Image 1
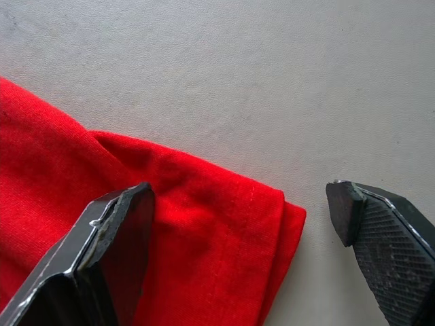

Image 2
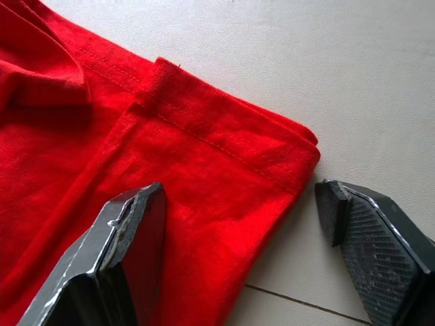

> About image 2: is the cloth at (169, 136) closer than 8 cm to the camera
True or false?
false
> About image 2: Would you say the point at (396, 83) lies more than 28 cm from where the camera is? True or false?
false
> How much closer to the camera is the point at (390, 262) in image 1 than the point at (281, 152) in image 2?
3.2 cm
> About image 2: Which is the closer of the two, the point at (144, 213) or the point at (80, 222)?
the point at (144, 213)
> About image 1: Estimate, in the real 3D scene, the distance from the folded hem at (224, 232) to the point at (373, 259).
4.7 cm
